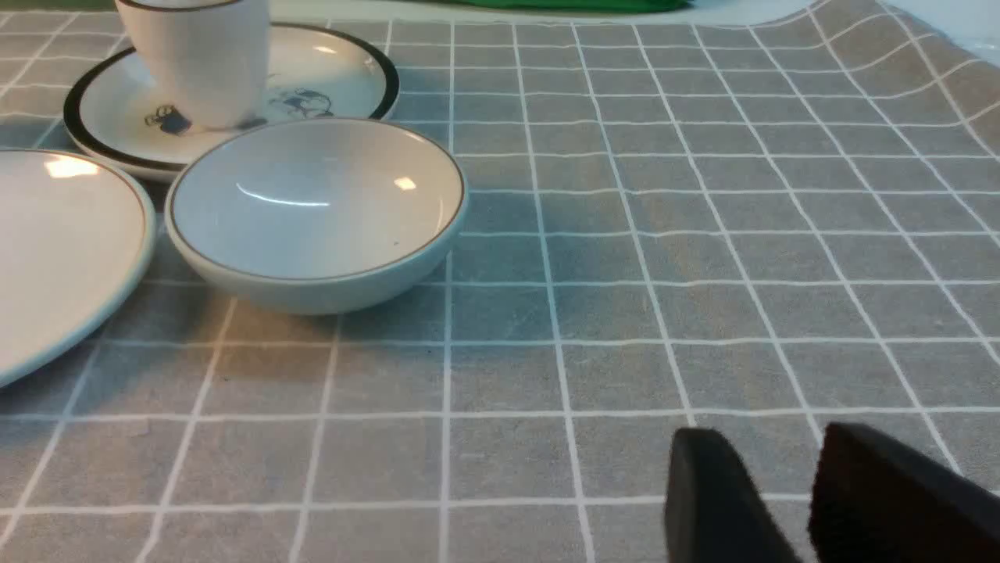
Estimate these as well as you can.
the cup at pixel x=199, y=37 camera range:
373mm.
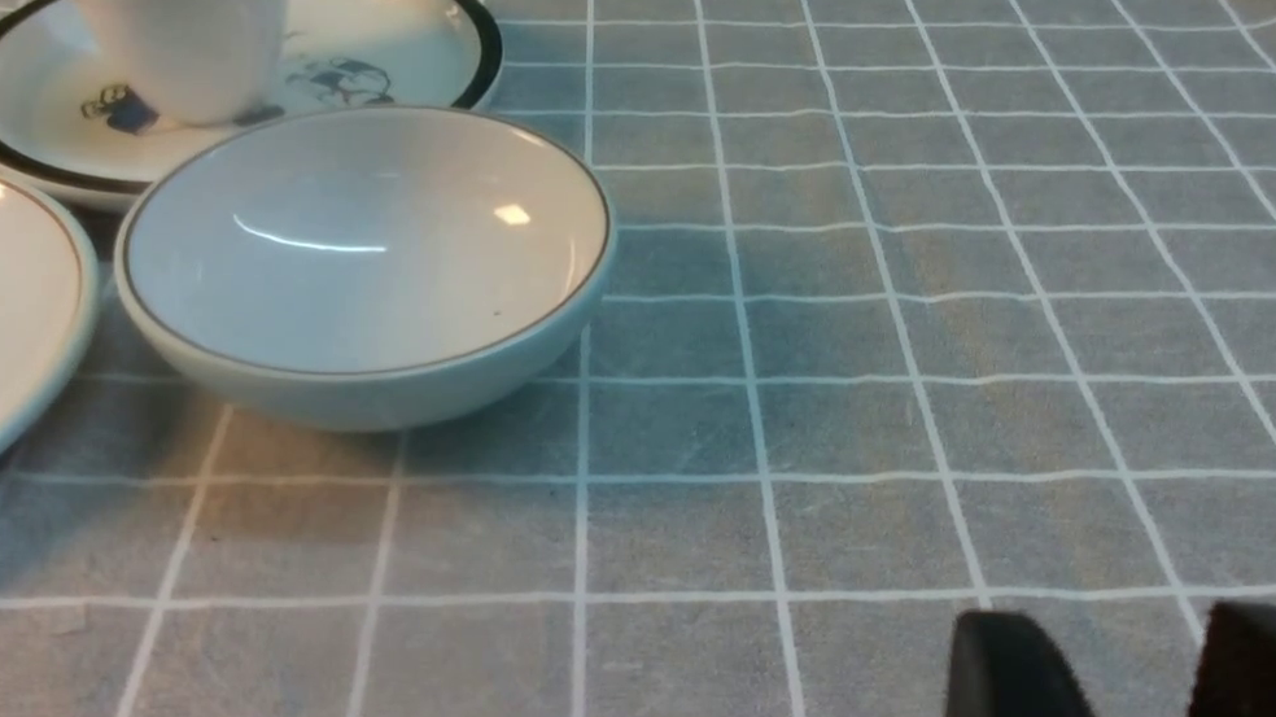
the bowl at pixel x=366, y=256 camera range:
362mm.
